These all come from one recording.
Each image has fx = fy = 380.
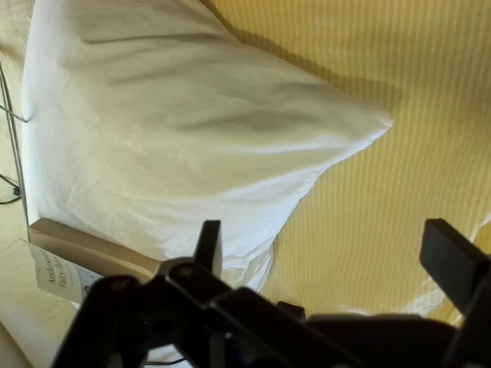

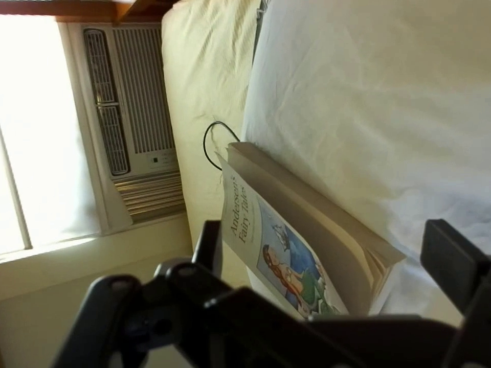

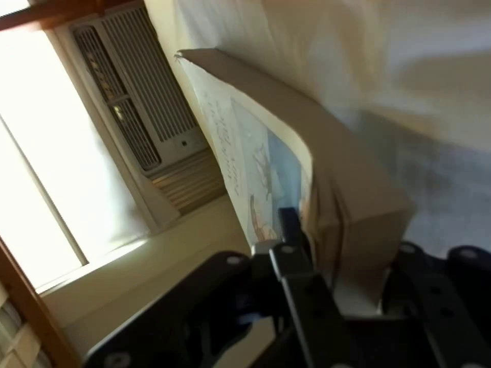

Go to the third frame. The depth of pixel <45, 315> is 989 millimetres.
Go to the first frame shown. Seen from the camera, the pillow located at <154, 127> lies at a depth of 384 millimetres.
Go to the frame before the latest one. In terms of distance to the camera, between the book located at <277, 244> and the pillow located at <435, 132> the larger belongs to the book.
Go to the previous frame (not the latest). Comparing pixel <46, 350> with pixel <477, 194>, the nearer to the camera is pixel <477, 194>.
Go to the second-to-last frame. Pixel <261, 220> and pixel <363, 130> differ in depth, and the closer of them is pixel <363, 130>.
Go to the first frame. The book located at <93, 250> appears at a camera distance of 477 millimetres.
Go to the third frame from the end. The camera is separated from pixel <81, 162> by 421 millimetres.
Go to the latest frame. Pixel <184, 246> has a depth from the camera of 1149 millimetres.
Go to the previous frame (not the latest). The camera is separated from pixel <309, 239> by 313 millimetres.
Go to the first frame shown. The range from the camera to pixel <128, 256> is 481 millimetres.
